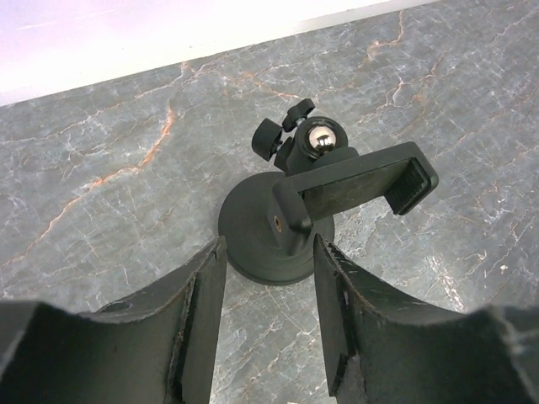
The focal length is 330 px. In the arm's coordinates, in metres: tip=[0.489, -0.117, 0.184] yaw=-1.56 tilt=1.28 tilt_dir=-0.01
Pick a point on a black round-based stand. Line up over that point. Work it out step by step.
Black round-based stand: pixel (257, 257)
Going straight down, the gripper lands at: (270, 244)
Offset right in the picture ≈ -0.003 m
Offset up in the picture ≈ 0.029 m (measured in the arm's xy plane; from this camera angle, the point appears below the landing spot)
Picture right, in the arm's axes = (cos(yaw), sin(yaw)) = (cos(-1.56), sin(-1.56)) = (0.011, -1.000)
Picture up, in the arm's axes = (-sin(yaw), cos(yaw)) = (1.000, 0.011)
Move = offset right × picture right + offset up × picture up = -0.003 × (0.011, -1.000) + 0.029 × (1.000, 0.011) = (0.029, 0.003) m
Target = tip + move = (0.489, -0.117) + (0.029, 0.003) = (0.518, -0.114) m
Distance to move = √(0.029² + 0.003²) = 0.029 m
Lined up to begin with (within 0.02 m)? 0.029 ≥ 0.02, so no
